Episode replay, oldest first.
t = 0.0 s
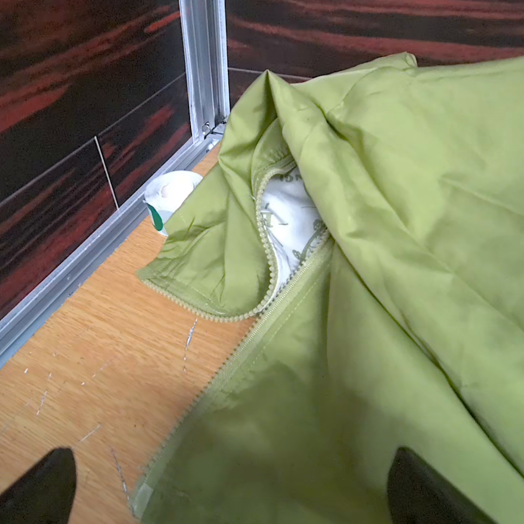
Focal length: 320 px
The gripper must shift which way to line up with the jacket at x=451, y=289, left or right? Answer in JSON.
{"answer": "right"}
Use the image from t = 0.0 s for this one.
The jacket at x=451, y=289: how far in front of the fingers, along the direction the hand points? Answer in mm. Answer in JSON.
{"answer_mm": 67}
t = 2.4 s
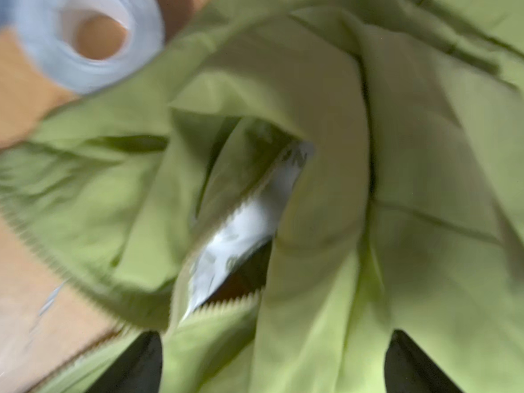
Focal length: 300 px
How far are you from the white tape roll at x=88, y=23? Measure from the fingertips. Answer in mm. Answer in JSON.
{"answer_mm": 157}
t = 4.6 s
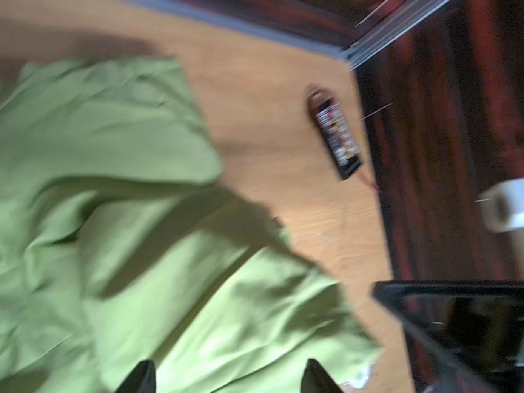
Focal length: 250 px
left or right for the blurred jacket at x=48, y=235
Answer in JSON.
{"answer": "left"}
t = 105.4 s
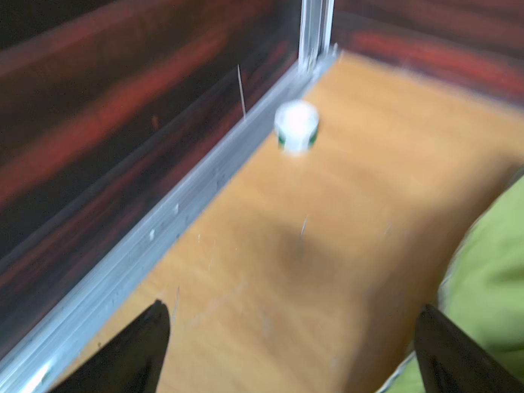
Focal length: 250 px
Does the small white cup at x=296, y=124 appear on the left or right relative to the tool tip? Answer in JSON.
{"answer": "right"}
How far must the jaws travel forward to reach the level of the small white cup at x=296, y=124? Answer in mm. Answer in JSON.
{"answer_mm": 228}
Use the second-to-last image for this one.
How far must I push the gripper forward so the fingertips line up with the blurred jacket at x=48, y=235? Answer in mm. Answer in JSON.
{"answer_mm": 130}
